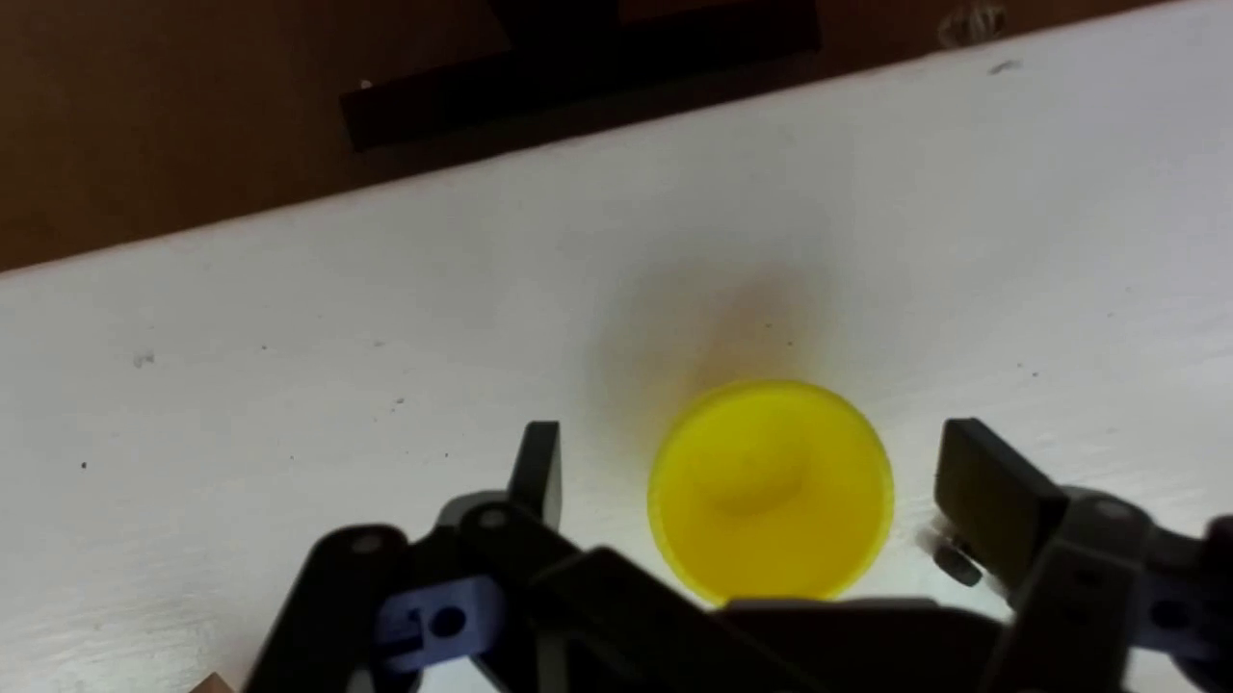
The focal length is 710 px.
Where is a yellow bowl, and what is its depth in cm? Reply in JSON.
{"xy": [773, 487], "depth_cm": 19.5}
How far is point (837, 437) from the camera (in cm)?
17.4
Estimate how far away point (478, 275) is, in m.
0.19
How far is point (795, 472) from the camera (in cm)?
19.1
